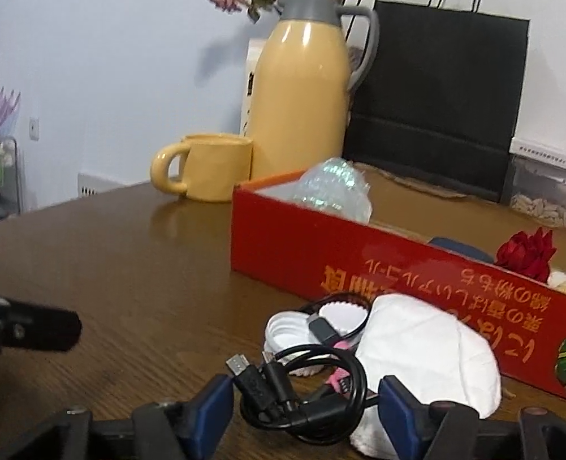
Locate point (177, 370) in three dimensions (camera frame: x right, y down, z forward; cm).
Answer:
(-6.0, 7.7, 22.1)

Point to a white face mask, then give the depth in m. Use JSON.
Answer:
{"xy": [424, 357], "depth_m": 0.203}

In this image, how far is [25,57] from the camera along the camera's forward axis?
140.0 cm

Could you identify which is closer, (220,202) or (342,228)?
(342,228)

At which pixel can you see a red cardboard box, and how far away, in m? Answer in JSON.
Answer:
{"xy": [419, 278], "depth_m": 0.257}

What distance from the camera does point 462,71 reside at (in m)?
0.545

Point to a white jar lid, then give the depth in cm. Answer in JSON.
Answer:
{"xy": [289, 329], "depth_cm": 23.8}

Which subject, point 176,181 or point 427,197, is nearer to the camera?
point 427,197

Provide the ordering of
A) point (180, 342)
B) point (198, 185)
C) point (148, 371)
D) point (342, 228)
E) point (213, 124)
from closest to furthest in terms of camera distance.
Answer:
1. point (148, 371)
2. point (180, 342)
3. point (342, 228)
4. point (198, 185)
5. point (213, 124)

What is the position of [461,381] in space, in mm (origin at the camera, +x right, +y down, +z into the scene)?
(90, 75, 188)

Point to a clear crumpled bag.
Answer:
(334,188)

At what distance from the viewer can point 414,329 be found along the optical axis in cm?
22.3

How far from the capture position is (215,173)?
0.528 m

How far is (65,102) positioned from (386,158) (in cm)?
116.1

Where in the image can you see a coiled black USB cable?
(300,394)

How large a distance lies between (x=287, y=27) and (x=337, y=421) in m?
0.529

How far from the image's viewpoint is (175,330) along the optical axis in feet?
0.844

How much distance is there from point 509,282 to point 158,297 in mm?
239

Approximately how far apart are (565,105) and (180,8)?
0.881 metres

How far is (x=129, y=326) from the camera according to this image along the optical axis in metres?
0.256

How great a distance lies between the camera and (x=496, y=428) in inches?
3.17

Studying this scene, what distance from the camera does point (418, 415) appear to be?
9.2 centimetres
